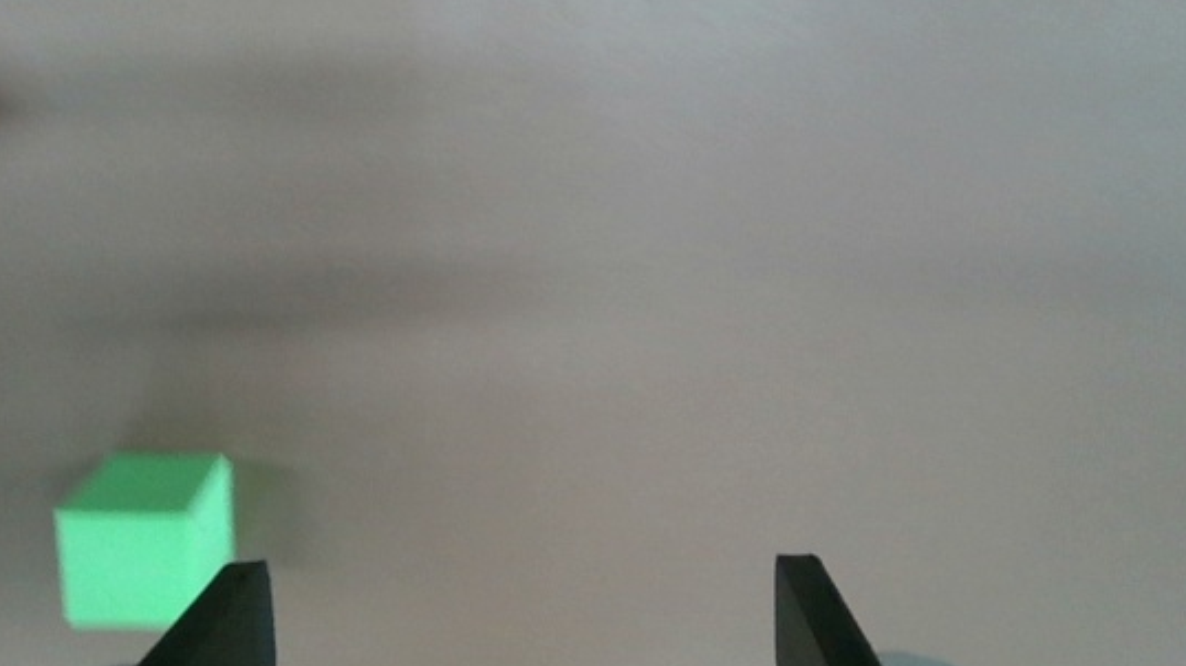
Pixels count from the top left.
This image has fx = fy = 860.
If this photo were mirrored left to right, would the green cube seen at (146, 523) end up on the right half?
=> Yes.
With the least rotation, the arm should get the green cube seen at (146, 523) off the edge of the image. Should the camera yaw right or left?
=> Right.
